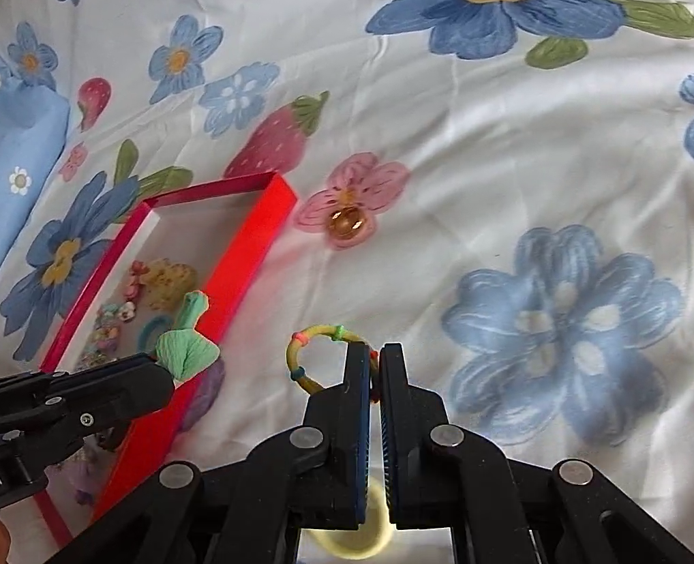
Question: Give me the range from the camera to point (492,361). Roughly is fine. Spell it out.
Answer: one hundred seventy-four millimetres

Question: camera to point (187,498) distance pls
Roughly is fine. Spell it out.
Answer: sixty-five millimetres

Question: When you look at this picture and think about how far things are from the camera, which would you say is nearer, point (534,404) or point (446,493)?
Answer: point (446,493)

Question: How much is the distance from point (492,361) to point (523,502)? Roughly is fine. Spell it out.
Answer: one hundred twelve millimetres

